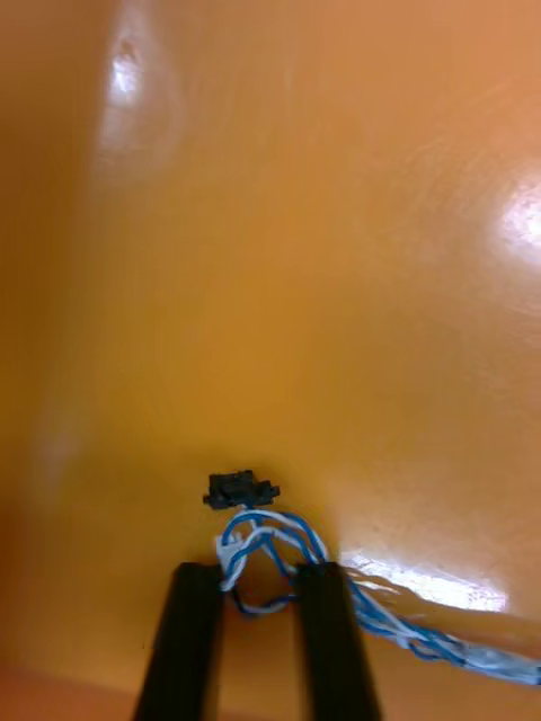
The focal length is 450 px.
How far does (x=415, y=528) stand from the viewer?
102 millimetres

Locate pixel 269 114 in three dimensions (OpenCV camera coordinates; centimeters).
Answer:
(0.2, -4.4, 7.8)

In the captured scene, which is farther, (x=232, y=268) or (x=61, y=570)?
(x=61, y=570)

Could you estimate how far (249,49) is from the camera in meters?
0.075

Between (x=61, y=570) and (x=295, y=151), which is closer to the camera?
(x=295, y=151)

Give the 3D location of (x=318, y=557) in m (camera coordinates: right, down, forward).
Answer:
(0.013, 0.046, 0.103)

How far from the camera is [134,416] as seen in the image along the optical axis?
0.095 metres

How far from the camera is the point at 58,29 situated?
74 millimetres

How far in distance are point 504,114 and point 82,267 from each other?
0.269 ft

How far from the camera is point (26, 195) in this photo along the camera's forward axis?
8.2 centimetres

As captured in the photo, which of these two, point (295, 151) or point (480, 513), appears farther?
point (480, 513)

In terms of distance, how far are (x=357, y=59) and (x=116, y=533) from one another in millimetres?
109

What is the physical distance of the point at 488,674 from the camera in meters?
0.109

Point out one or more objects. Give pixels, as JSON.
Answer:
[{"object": "twisted blue-and-white cable", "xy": [276, 523]}]

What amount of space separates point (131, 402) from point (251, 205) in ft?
0.154

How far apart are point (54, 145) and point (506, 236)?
8.5 centimetres

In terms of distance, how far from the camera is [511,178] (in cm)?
8.1

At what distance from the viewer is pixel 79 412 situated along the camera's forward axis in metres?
0.094
